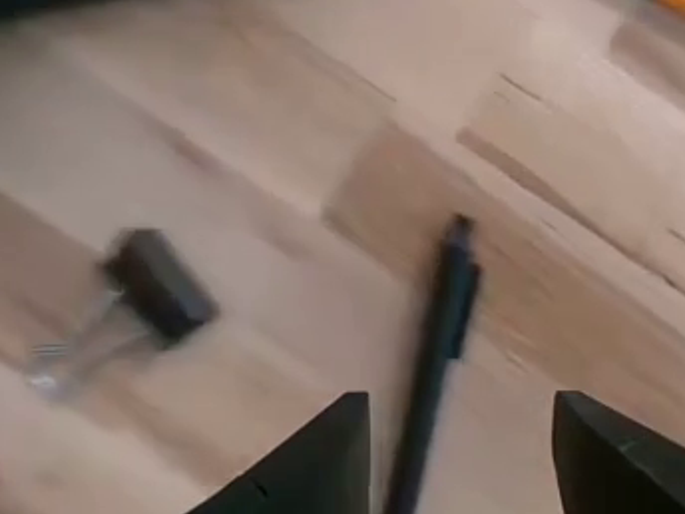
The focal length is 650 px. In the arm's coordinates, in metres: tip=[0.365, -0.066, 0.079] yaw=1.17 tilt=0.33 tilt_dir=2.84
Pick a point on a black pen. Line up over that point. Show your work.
Black pen: at (453, 291)
Spot straight below the gripper: (456, 358)
Gap right in the image: about -0.001 m
Gap up in the image: about 0.019 m
Image right, in the arm's axes = (cos(yaw), sin(yaw)) = (cos(1.17), sin(1.17)) = (0.390, 0.921)
Image up, in the arm's axes = (-sin(yaw), cos(yaw)) = (-0.921, 0.390)
Move = gap right * image right + gap up * image up = -0.001 * (0.390, 0.921) + 0.019 * (-0.921, 0.390) = (-0.018, 0.006) m
New position = tip + move = (0.365, -0.066) + (-0.018, 0.006) = (0.347, -0.060) m
Length of the move = sqrt((-0.018)^2 + 0.006^2) = 0.019 m
Lined up already (within 0.02 m)? 0.019 < 0.02, so yes
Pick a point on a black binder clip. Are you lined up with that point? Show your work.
Black binder clip: at (152, 289)
Spot straight below the gripper: (456, 358)
Gap right in the image: about -0.088 m
Gap up in the image: about 0.020 m
Image right, in the arm's axes = (cos(yaw), sin(yaw)) = (cos(1.17), sin(1.17)) = (0.390, 0.921)
Image up, in the arm's axes = (-sin(yaw), cos(yaw)) = (-0.921, 0.390)
Move = gap right * image right + gap up * image up = -0.088 * (0.390, 0.921) + 0.020 * (-0.921, 0.390) = (-0.053, -0.073) m
New position = tip + move = (0.365, -0.066) + (-0.053, -0.073) = (0.312, -0.139) m
Length of the move = sqrt((-0.053)^2 + (-0.073)^2) = 0.090 m
Lined up (within 0.02 m)? 0.090 >= 0.02, so no
